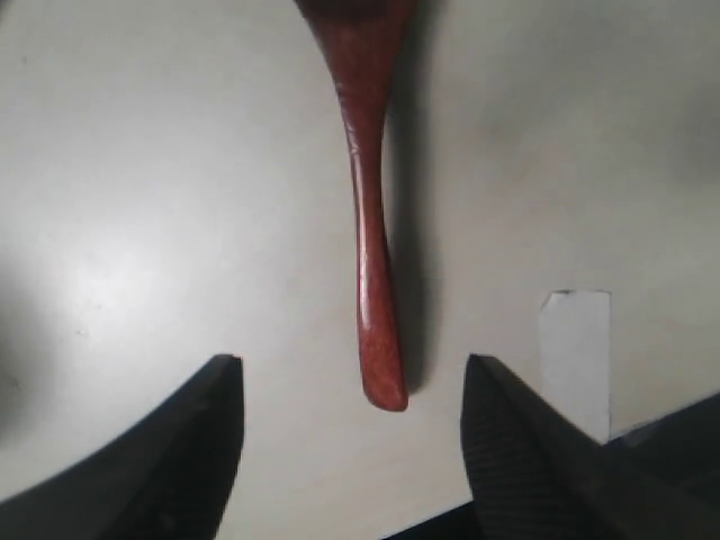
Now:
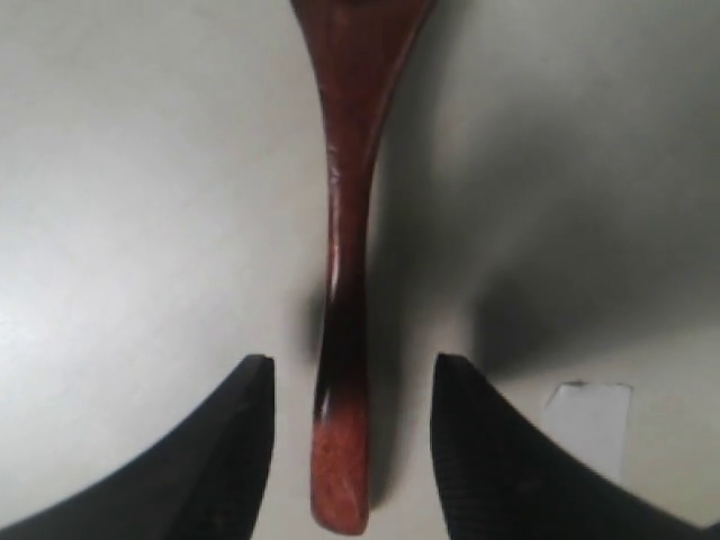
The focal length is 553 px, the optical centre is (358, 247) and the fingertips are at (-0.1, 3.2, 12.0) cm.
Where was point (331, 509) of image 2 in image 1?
[378, 390]
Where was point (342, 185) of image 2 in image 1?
[360, 155]
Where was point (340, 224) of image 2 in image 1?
[361, 184]
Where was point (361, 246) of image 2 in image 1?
[378, 200]
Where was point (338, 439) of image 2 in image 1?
[376, 337]
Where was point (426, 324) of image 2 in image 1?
[437, 243]
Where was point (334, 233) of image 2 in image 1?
[358, 191]
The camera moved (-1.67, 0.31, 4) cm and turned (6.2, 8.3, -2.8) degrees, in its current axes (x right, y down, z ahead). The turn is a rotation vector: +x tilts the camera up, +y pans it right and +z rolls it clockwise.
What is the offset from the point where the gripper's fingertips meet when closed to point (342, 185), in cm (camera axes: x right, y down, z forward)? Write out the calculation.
In image 1: (360, 155)
Lens distortion: small
Without the rotation = (360, 155) rotated by (-6.2, -8.3, 2.8) degrees = (283, 213)
Disparity in x = 283 - 342 = -59 px
Pixels from centre = 283 - 358 = -75 px
Depth = (focal length × move right - pixels from centre × move ahead) / disparity = (553 × (-1.67) - (-75) × 4) / (-59) = (-923.51 - (-300)) / (-59) = -623.51 / (-59) = 10.6 cm
Right of the camera = (x - centre x) × depth / focal length = (342 - 358) × 10.6 / 553 = -0.3 cm
Down from the camera = (y - centre y) × depth / focal length = (185 - 247) × 10.6 / 553 = -1.2 cm
From the fingertips = (right, down, depth) - fingertips = (-0.3, -1.2, 10.6) - (-0.1, 3.2, 12.0) = (-0.2, -4.4, -1.4) cm
Between the fingers? no
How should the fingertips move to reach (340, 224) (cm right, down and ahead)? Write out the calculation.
In image 1: (361, 184)
Lens distortion: small
Without the rotation = (361, 184) rotated by (-6.2, -8.3, 2.8) degrees = (282, 242)
Disparity in x = 282 - 340 = -58 px
Pixels from centre = 282 - 358 = -76 px
Depth = (focal length × move right - pixels from centre × move ahead) / disparity = (553 × (-1.67) - (-76) × 4) / (-58) = (-923.51 - (-304)) / (-58) = -619.51 / (-58) = 10.7 cm
Right of the camera = (x - centre x) × depth / focal length = (340 - 358) × 10.7 / 553 = -0.3 cm
Down from the camera = (y - centre y) × depth / focal length = (224 - 247) × 10.7 / 553 = -0.4 cm
From the fingertips = (right, down, depth) - fingertips = (-0.3, -0.4, 10.7) - (-0.1, 3.2, 12.0) = (-0.2, -3.6, -1.3) cm
Between the fingers? no
